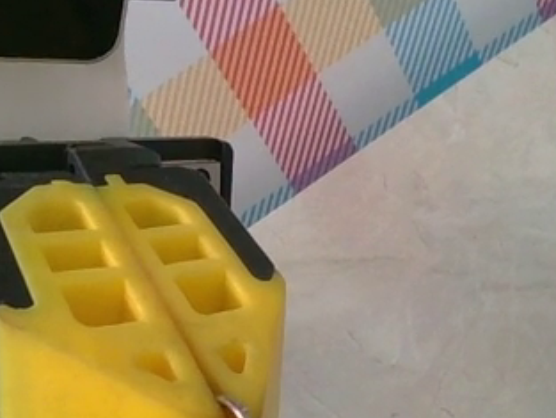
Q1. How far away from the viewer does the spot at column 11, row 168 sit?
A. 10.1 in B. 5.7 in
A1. B

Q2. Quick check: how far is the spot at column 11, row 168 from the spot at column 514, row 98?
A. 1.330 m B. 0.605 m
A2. B

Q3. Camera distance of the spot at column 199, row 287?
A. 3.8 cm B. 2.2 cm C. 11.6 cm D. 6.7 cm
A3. C

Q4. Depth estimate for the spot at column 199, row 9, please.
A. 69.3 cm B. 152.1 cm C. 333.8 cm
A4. A

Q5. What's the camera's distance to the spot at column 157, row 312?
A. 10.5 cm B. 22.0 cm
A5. A

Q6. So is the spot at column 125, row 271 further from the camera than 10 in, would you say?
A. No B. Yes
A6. A

